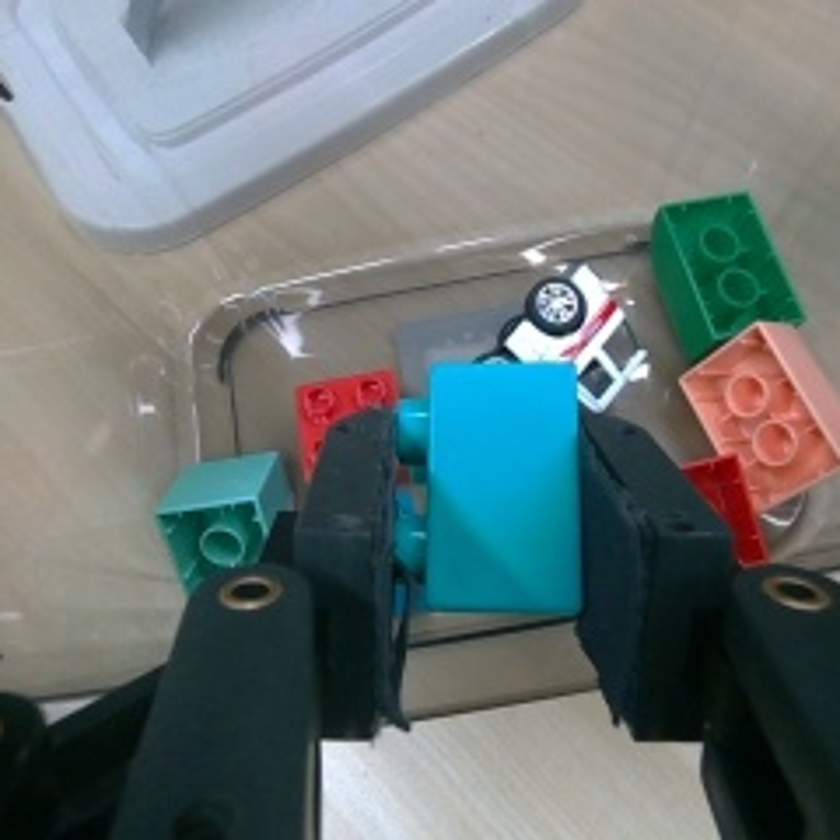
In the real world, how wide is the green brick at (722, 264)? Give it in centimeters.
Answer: Roughly 3.6 centimeters.
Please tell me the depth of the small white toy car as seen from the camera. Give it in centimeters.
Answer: Roughly 21.3 centimeters.
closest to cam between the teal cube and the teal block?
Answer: The teal block.
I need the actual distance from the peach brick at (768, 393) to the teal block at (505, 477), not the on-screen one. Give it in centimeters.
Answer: Roughly 15.5 centimeters.
